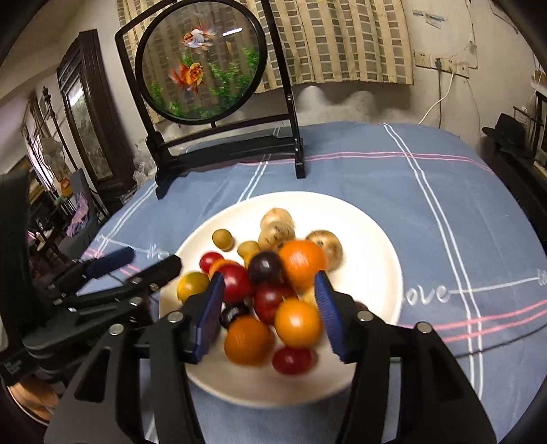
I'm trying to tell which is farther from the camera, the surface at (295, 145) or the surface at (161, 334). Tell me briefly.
The surface at (295, 145), I'd say.
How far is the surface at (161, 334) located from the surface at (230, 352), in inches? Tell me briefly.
Roughly 4.0 inches.
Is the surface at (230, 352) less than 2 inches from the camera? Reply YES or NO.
NO.
